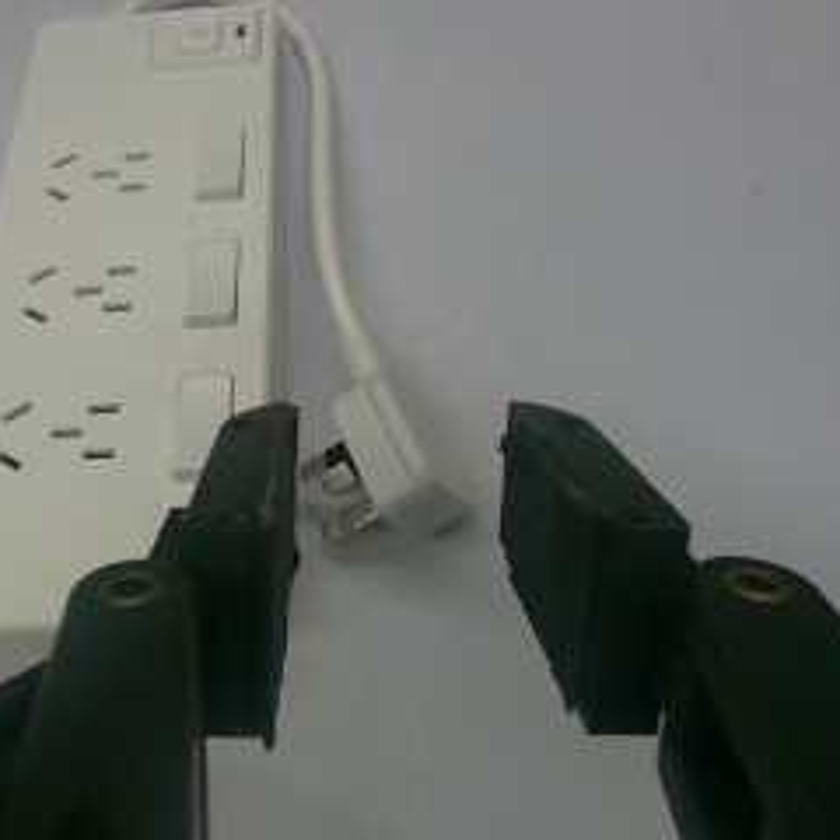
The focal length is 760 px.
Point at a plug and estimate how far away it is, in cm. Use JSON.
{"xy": [390, 463], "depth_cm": 17.3}
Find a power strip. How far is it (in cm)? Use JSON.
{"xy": [127, 316], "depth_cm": 20.8}
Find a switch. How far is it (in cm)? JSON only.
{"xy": [204, 404], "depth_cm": 19.2}
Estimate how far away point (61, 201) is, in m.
0.229
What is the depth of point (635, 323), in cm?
22.2
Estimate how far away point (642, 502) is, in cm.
7.7
